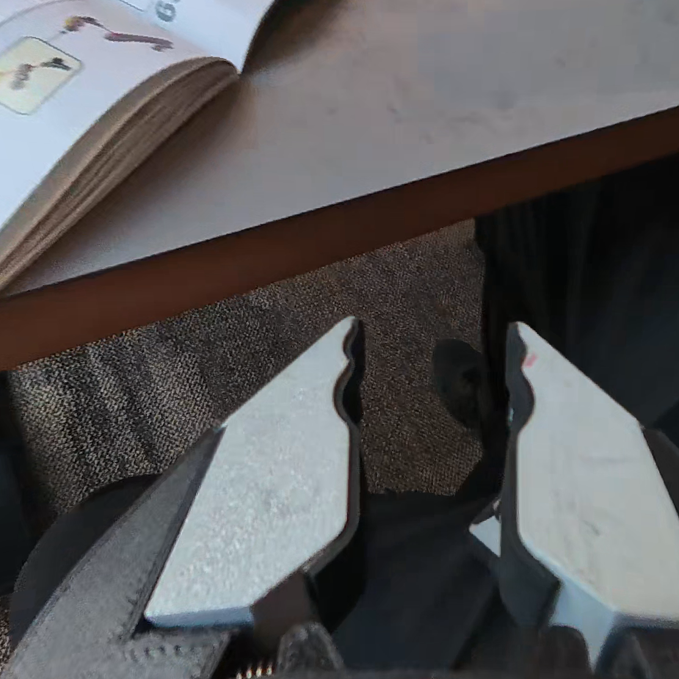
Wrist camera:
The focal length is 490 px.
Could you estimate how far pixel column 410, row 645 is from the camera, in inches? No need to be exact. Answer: 7 inches.
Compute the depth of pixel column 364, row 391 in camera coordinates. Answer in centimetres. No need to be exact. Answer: 86 centimetres.
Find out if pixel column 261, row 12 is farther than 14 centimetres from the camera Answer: Yes.
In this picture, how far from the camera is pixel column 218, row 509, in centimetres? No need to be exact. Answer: 8 centimetres.
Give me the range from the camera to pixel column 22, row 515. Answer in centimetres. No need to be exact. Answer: 77 centimetres.
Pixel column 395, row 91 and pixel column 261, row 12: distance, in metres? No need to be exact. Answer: 0.05 metres.
